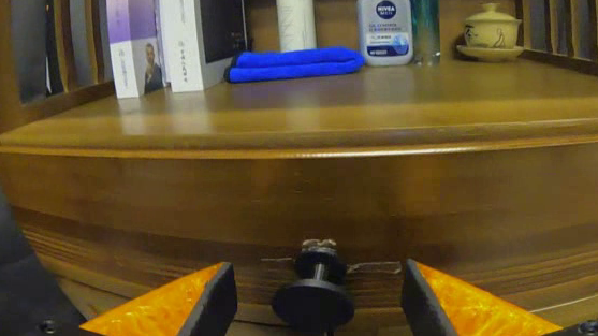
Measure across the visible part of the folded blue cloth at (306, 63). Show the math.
Actual size ~ 13.4 cm
Edges: (230, 69), (363, 59)
Size in pixels = sqrt((363 - 230)**2 + (69 - 59)**2) = 133 px
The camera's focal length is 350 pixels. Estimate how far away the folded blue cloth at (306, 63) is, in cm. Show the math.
Distance = focal length * actual size / size in pixels = 350 * 13.4 / 133 = 35.3 cm
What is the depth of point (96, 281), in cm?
21.1
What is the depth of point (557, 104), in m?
0.18
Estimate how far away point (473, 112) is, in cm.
17.9
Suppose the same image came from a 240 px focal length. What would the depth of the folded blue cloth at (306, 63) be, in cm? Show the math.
Distance = focal length * actual size / size in pixels = 240 * 13.4 / 133 = 24.2 cm
